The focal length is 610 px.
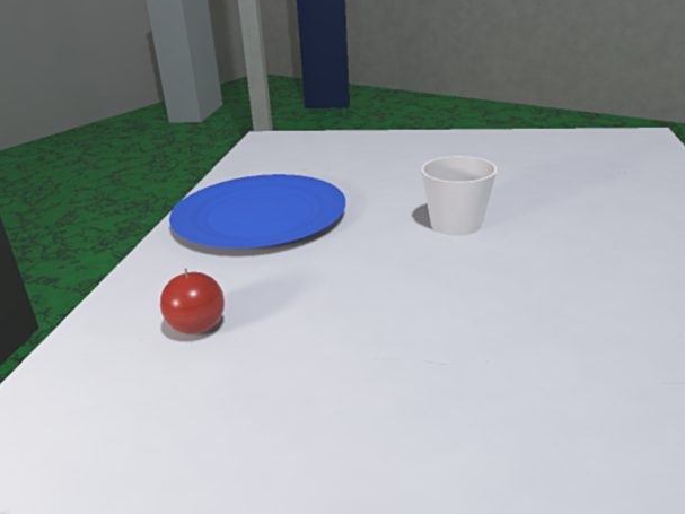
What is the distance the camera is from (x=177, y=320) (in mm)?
583

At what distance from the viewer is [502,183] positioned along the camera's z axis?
91.4 centimetres

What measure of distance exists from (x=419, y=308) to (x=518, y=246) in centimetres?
18.0

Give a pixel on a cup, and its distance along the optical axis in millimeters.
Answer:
(457, 199), 743 millimeters

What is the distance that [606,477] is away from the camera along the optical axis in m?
0.44

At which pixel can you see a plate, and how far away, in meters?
(257, 210), 0.866 meters

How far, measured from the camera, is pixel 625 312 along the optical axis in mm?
617

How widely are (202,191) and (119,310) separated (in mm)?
302

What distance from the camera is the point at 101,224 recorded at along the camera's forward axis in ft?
7.82

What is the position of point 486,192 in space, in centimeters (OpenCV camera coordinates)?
(17.3, -7.7, 75.1)

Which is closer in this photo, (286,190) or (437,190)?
(437,190)

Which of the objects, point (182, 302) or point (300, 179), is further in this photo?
point (300, 179)

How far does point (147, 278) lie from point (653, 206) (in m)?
0.65

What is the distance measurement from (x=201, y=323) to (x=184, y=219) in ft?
0.93

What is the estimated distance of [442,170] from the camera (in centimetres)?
80.7

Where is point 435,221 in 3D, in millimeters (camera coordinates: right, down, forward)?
(116, -44, 783)

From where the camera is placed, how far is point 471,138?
1.10 metres

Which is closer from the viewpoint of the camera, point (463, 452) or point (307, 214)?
point (463, 452)

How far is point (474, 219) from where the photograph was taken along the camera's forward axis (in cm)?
76.6
